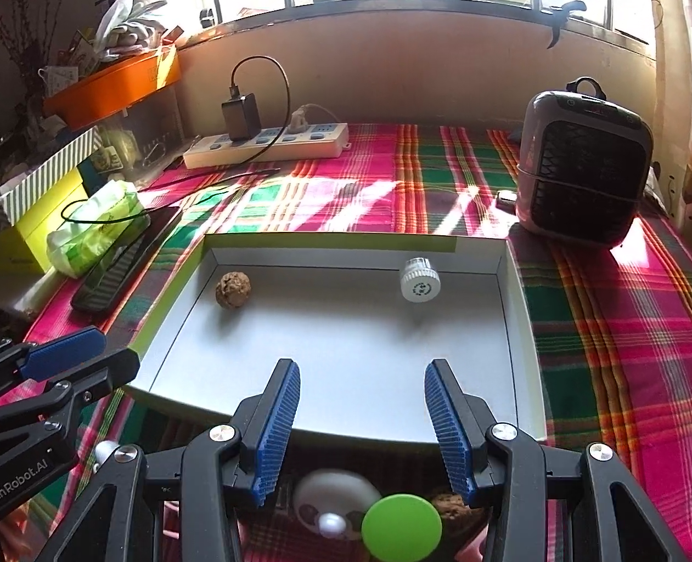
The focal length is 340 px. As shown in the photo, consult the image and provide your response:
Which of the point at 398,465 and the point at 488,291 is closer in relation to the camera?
the point at 398,465

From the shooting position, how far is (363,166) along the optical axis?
39.9 cm

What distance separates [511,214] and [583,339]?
0.151 metres

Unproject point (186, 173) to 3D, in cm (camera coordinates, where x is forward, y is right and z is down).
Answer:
(46.8, -25.0, -16.8)

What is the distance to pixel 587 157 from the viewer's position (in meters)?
0.199

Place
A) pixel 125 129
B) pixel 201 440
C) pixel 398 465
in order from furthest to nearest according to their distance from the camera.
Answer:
pixel 125 129 → pixel 398 465 → pixel 201 440

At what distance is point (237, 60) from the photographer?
1.641 feet

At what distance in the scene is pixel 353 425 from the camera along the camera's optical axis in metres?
0.176

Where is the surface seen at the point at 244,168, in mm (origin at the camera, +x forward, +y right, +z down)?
(439, -143, -157)

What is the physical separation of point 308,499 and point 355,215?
25.1 cm

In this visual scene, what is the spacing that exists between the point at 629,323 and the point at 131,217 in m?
0.506

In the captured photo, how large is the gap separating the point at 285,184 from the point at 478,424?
0.351 meters

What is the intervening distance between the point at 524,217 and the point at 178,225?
36.0cm

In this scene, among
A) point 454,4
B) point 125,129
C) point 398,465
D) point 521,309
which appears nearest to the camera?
point 398,465

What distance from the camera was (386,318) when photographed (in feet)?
0.744

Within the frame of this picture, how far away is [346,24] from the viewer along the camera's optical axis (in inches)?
17.11

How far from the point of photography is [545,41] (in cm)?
36.8

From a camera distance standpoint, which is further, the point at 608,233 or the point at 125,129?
the point at 125,129

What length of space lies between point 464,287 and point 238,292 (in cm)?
16.3

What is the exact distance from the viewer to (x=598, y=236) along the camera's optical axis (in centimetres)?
23.1

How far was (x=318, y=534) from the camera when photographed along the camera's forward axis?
0.429 ft

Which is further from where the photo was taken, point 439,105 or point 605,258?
point 439,105

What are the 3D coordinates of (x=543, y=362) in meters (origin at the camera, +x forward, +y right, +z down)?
(0.187, 0.127, 0.053)
